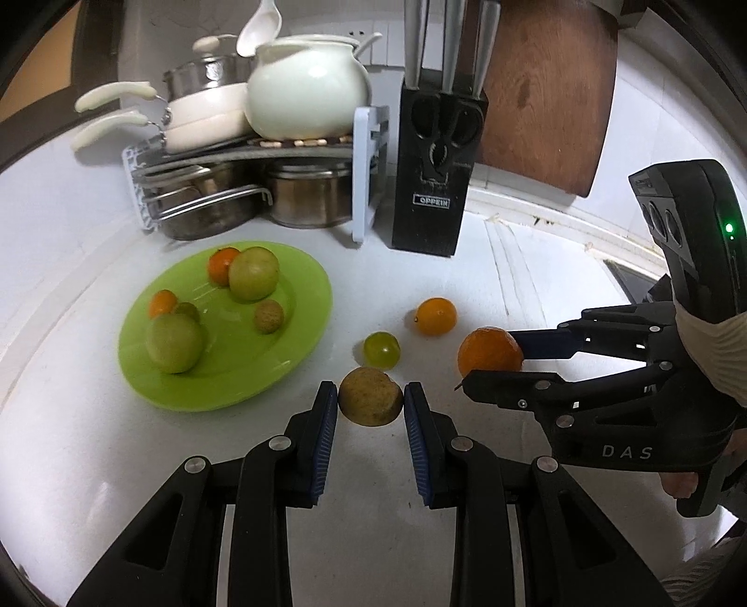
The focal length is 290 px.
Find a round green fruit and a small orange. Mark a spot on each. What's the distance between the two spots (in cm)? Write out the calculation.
Round green fruit: pixel (382, 349), depth ~ 20.8 cm
Small orange: pixel (435, 316), depth ~ 23.5 cm
Offset in the image plane ~ 5.1 cm
Depth offset = 23.5 - 20.8 = 2.7 cm
Distance = sqrt(offset in the image plane**2 + depth offset**2) = sqrt(5.1**2 + 2.7**2) = 5.8 cm
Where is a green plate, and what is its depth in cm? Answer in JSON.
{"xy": [280, 374], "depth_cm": 19.3}
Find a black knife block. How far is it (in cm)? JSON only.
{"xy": [432, 178], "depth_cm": 29.1}
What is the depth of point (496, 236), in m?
0.406
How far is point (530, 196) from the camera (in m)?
0.433
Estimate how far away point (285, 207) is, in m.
0.363
